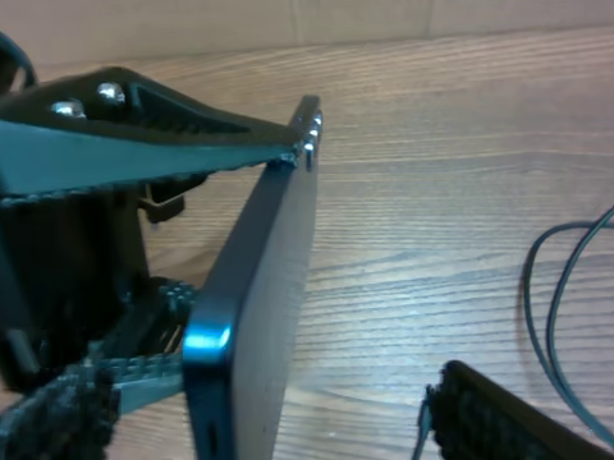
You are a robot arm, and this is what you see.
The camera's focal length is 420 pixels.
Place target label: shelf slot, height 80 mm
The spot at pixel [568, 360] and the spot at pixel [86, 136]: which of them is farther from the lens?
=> The spot at pixel [568, 360]
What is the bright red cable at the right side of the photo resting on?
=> The cable is dark, not red; it's on a wood-grain surface.
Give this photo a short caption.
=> Gripper holding a dark slab
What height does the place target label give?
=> 80 mm
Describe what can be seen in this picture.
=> A dark gripper with bolts holds a flat, dark slab with rounded edges above a wood-grain surface, with dark cable at the right.
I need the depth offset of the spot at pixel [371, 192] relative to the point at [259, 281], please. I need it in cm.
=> ~33.0 centimeters
